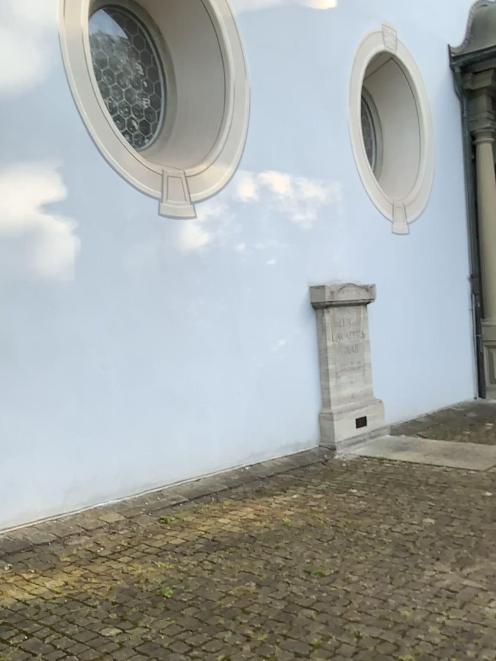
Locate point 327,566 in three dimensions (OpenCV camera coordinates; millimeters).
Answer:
(402, 1200, 3676)

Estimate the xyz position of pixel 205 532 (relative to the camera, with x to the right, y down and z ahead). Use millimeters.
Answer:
(-253, 1207, 4314)

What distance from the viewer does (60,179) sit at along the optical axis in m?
4.85

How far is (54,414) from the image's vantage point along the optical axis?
15.7 feet

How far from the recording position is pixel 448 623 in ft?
9.70

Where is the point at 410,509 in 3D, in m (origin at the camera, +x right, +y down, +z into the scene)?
(1.05, 1.14, 4.61)

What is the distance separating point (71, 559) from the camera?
154 inches

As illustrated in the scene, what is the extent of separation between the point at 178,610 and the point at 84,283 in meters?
2.52

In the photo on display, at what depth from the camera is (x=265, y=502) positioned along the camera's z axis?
195 inches

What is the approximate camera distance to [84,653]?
9.34 ft

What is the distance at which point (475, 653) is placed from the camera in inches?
106

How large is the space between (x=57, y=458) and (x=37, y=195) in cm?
174

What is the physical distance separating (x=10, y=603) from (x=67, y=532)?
40.5 inches

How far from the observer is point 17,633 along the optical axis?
3053 millimetres

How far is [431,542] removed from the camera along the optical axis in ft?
13.0
